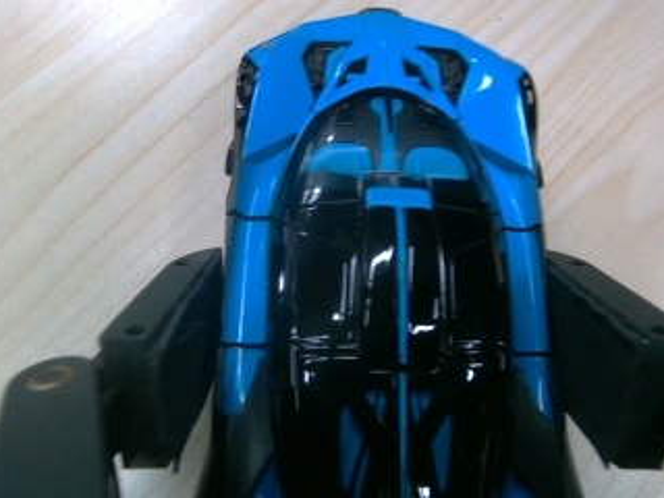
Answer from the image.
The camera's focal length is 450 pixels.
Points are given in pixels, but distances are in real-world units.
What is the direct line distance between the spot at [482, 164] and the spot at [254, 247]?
2 inches

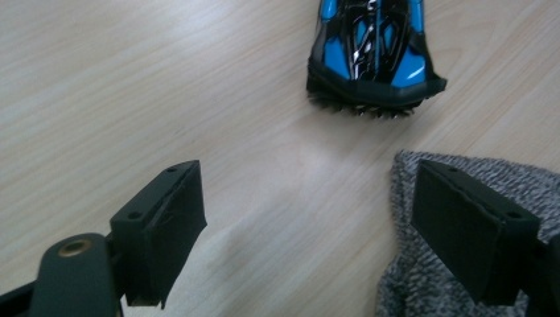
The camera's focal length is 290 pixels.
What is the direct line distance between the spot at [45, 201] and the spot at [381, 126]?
7 inches

